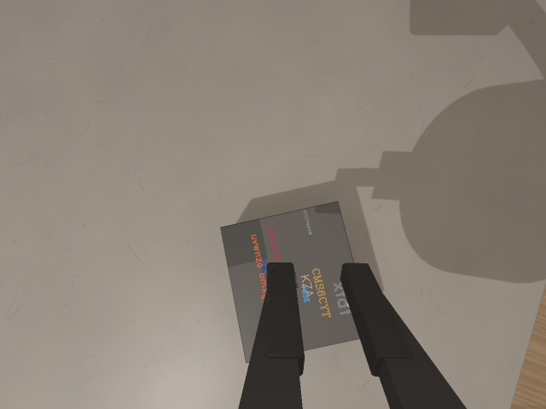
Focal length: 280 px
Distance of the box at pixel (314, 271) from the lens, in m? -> ~0.163 m
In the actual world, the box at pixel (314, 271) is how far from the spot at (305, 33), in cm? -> ~18.6 cm
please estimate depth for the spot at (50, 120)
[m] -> ~0.226 m
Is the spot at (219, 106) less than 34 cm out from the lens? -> yes
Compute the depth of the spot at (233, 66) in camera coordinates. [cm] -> ~22.4 cm
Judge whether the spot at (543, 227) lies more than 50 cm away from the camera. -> no
